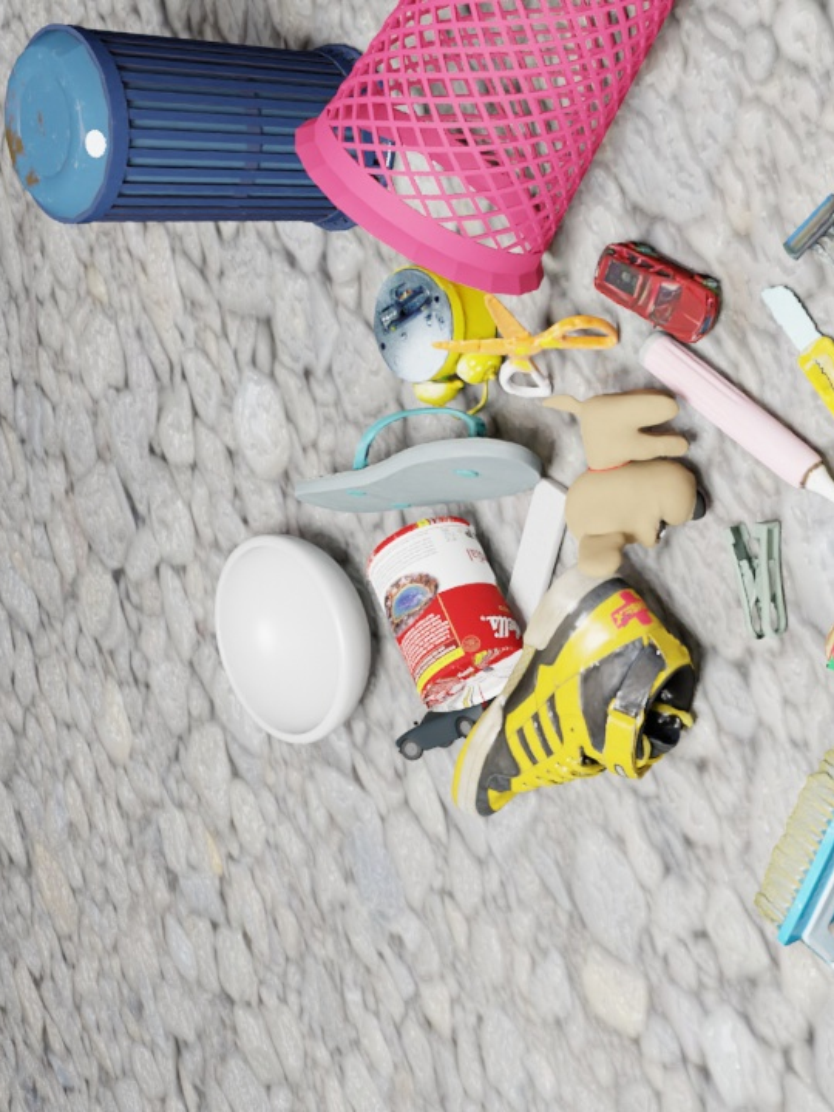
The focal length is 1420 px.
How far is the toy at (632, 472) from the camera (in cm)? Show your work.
Opposite edges: (566, 395), (603, 579)
Actual span across the view ≈ 12.1 cm
Span in the image = √((603 - 566)² + (579 - 395)²) = 188 px
Depth = focal length · actual span / span in the image = 1420 · 12.1 / 188 = 91.4 cm
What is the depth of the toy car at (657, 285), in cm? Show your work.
Opposite edges: (599, 260), (718, 319)
Actual span across the view ≈ 8.5 cm
Span in the image = √((718 - 599)² + (319 - 260)²) = 133 px
Depth = focal length · actual span / span in the image = 1420 · 8.5 / 133 = 90.8 cm
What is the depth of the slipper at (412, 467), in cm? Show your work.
Opposite edges: (296, 489), (541, 462)
Actual span across the view ≈ 18.3 cm
Span in the image = √((541 - 296)² + (489 - 462)²) = 246 px
Depth = focal length · actual span / span in the image = 1420 · 18.3 / 246 = 105.6 cm
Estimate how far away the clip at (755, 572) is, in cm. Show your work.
Opposite edges: (755, 523), (763, 638)
Actual span across the view ≈ 7.3 cm
Span in the image = √((763 - 755)² + (638 - 523)²) = 115 px
Depth = focal length · actual span / span in the image = 1420 · 7.3 / 115 = 90.1 cm
